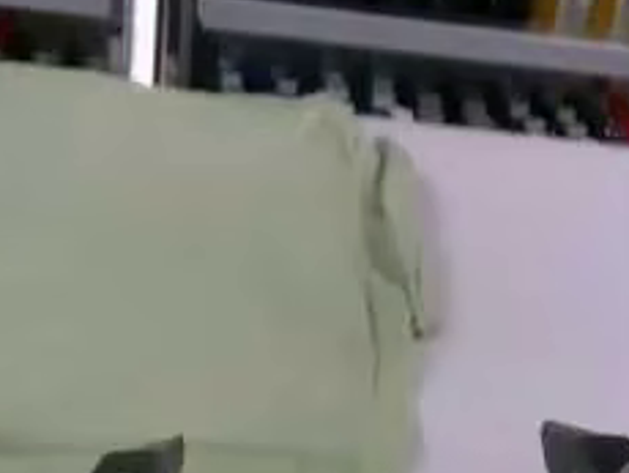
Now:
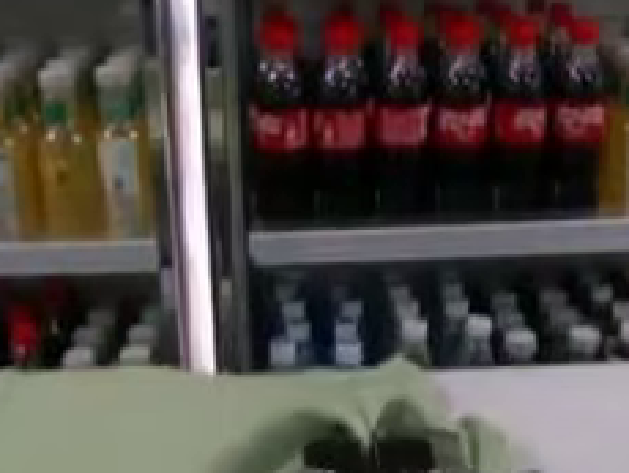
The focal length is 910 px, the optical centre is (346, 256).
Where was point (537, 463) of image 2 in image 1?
[425, 188]
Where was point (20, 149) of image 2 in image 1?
out of view
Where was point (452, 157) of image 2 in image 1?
out of view
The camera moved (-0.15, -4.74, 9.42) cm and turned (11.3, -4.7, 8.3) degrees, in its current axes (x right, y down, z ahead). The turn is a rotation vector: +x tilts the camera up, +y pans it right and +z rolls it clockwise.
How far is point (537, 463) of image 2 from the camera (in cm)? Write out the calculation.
In image 1: (425, 188)
Lens distortion: small
Without the rotation = (425, 188) rotated by (-11.3, 4.7, -8.3) degrees = (504, 351)
Parallax in y = 351 - 463 = -112 px
Pixels from centre = 351 - 256 = 95 px
Depth = (focal length * move down - pixels from centre * move ahead) / parallax = (910 * (-4.74) - 95 * 9.42) / (-112) = (-4313.4 - 894.9) / (-112) = -5208.3 / (-112) = 46.5 cm
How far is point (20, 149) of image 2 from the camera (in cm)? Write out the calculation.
In image 1: out of view, so can't triangulate
Depth ~ 104.9 cm
